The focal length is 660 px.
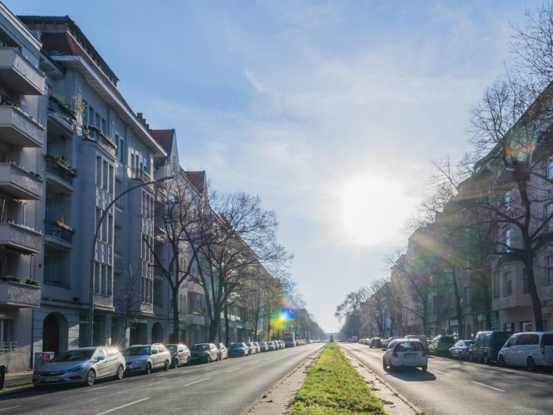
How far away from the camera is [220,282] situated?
52100 millimetres

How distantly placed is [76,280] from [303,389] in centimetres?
2466

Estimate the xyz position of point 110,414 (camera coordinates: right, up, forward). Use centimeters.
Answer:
(-357, -446, 1397)

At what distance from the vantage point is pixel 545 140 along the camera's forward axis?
80.9ft

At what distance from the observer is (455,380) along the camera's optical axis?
22.2 m

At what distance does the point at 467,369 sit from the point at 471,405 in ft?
51.6

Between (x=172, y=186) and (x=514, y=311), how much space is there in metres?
29.3

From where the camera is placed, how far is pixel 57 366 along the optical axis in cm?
2306

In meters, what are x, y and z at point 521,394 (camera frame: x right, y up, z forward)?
(6.33, -4.83, 16.90)

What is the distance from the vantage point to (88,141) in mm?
39532

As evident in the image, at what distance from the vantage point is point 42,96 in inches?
1352

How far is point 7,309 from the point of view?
29.9 metres

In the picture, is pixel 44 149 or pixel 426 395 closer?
pixel 426 395

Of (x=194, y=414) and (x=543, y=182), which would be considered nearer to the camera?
(x=194, y=414)

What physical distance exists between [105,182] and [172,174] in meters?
17.4

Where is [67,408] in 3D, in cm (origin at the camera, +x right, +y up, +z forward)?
(-500, -481, 1550)

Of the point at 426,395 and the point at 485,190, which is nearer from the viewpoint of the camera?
the point at 426,395

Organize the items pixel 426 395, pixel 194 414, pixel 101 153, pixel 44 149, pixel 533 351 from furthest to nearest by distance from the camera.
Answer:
pixel 101 153, pixel 44 149, pixel 533 351, pixel 426 395, pixel 194 414

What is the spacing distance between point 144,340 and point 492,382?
36.2m

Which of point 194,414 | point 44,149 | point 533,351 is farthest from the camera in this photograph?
point 44,149

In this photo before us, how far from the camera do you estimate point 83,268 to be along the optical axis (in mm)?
38533

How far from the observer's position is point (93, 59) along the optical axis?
45698 mm

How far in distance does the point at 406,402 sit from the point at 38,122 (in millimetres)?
24524
